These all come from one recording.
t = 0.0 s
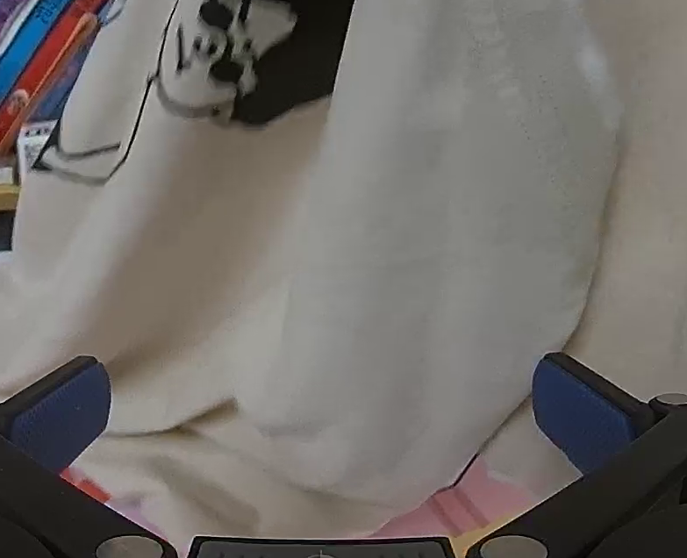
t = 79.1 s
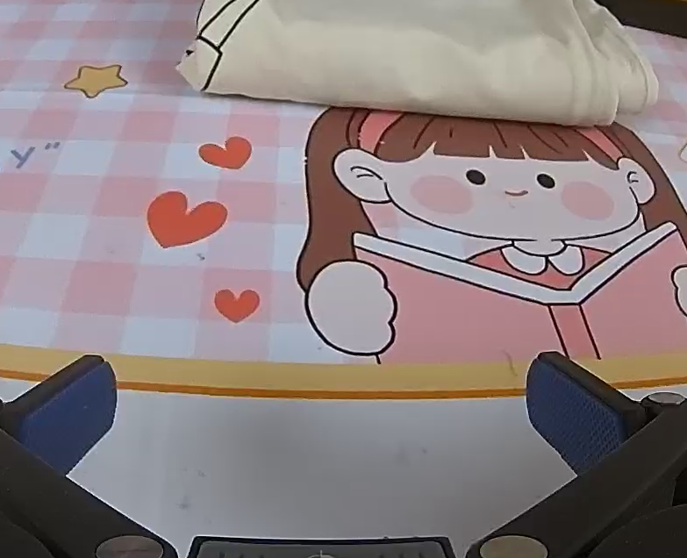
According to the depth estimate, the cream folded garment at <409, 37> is 308 millimeters from the camera.
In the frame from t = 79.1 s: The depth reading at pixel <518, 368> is 232 millimeters.
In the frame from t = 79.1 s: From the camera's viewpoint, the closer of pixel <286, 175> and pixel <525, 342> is pixel <525, 342>.
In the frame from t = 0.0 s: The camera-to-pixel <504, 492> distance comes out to 278 millimeters.
